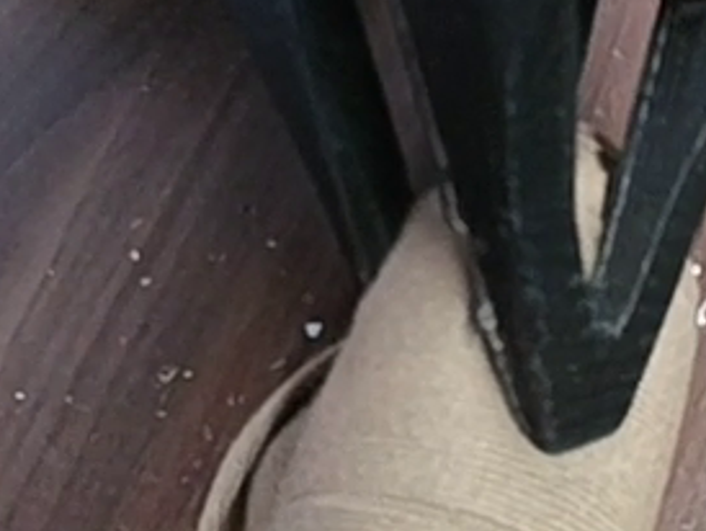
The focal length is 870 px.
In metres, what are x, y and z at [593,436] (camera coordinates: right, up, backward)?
(0.029, -0.021, -0.102)

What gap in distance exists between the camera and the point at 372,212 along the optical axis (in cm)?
11.6

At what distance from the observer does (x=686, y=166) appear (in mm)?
99

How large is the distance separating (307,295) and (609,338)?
70mm

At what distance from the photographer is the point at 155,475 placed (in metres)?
0.144

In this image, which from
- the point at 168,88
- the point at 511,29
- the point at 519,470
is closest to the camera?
the point at 511,29

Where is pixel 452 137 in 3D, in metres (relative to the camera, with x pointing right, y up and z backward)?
(0.010, 0.013, -0.086)

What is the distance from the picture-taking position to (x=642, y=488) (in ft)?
0.347

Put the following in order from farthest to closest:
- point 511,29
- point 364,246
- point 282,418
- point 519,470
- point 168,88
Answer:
point 168,88 > point 282,418 > point 364,246 > point 519,470 > point 511,29

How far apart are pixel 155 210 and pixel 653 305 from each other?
4.20 inches

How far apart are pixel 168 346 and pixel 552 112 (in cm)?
9.7

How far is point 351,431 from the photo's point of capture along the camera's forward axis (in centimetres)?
9.9

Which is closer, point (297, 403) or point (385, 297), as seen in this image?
point (385, 297)

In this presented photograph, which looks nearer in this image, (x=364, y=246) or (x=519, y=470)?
(x=519, y=470)

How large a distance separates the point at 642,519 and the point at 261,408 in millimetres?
67

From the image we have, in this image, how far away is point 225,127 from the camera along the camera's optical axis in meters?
0.183

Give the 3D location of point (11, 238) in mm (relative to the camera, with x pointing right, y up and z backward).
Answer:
(-73, 5, -176)

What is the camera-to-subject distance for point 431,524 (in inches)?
3.62

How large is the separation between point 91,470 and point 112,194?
60mm

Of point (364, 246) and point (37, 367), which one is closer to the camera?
point (364, 246)

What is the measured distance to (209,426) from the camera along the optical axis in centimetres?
14.7

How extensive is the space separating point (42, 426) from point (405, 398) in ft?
0.273

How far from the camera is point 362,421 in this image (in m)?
0.099
